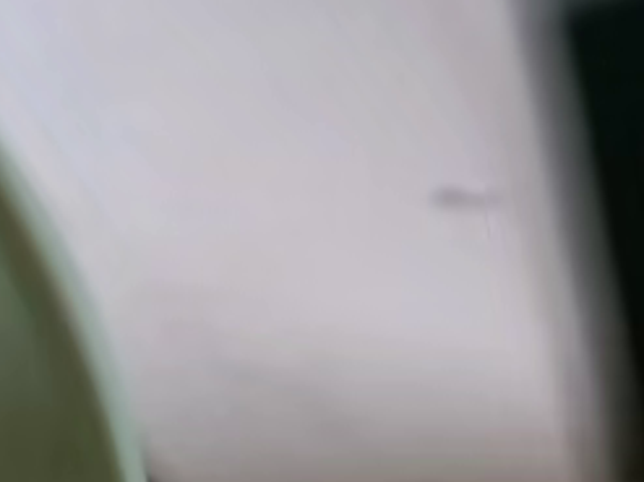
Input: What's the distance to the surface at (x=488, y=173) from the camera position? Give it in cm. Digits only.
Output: 36.6
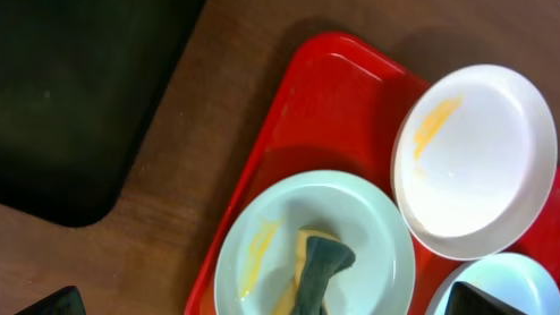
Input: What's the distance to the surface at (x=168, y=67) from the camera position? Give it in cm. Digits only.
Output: 29.1
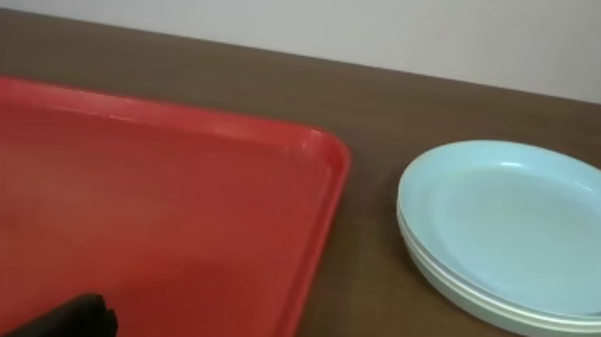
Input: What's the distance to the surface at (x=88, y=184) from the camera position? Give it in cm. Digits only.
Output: 41.5
